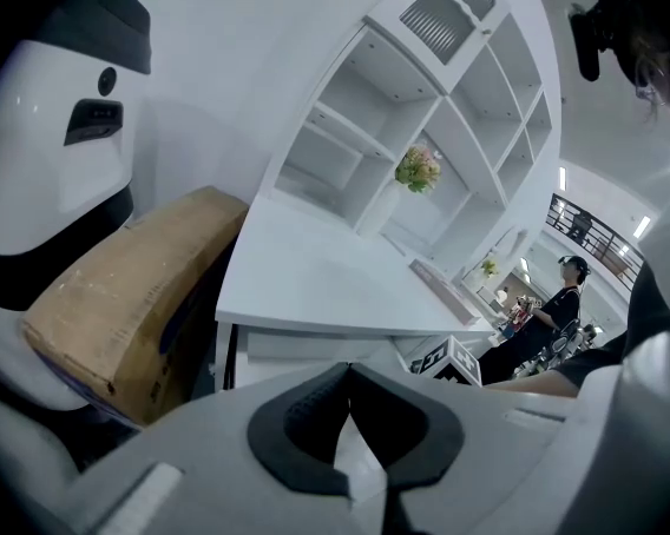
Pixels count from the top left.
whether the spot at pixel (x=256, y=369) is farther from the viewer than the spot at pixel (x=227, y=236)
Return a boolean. false
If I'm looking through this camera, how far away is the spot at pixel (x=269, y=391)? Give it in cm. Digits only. 6.4
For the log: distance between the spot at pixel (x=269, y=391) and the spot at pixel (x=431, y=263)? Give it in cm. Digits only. 106.8
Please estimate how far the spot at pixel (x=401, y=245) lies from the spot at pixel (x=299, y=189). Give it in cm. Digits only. 55.9
